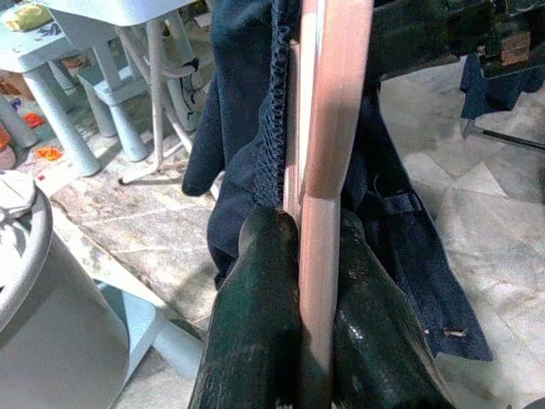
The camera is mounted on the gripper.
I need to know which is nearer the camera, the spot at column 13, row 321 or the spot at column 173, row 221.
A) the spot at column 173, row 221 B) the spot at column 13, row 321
B)

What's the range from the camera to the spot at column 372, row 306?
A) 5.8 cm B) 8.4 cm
A)

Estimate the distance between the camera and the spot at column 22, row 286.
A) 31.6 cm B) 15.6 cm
A)

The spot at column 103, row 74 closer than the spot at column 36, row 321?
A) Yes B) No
B)

